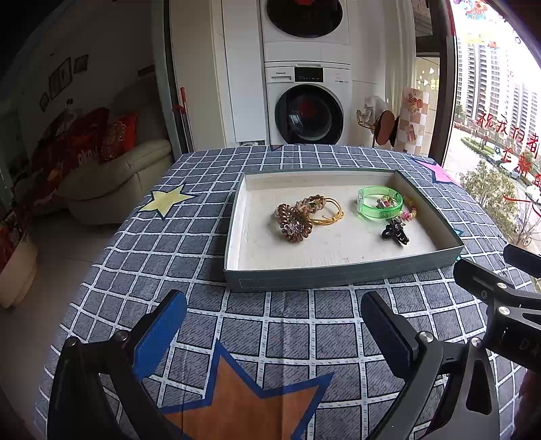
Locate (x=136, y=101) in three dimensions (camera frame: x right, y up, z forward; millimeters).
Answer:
(-1117, 1065, 1188)

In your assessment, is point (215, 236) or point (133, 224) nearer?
point (215, 236)

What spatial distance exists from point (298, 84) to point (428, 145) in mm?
958

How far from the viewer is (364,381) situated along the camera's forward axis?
0.417 ft

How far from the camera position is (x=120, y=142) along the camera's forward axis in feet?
3.793

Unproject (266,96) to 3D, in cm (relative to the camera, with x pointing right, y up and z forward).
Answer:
(-4.1, 93.6, 123.4)

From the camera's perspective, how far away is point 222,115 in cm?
109.4

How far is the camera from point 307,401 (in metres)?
0.121

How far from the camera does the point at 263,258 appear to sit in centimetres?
23.8

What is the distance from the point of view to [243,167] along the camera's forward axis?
44.9cm

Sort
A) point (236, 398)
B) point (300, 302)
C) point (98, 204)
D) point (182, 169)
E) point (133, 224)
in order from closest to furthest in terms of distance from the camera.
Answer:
point (236, 398)
point (300, 302)
point (133, 224)
point (182, 169)
point (98, 204)

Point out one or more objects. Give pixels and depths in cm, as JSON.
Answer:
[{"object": "checked tablecloth", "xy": [271, 325], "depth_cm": 17.7}]

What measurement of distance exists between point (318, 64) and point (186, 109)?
901mm

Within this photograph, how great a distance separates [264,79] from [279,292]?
1.456 meters

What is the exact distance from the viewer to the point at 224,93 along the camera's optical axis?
1.156 m

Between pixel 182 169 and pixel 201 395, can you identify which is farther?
pixel 182 169

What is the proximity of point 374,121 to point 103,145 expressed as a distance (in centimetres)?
204.8

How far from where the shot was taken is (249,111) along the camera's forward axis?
1.323 meters
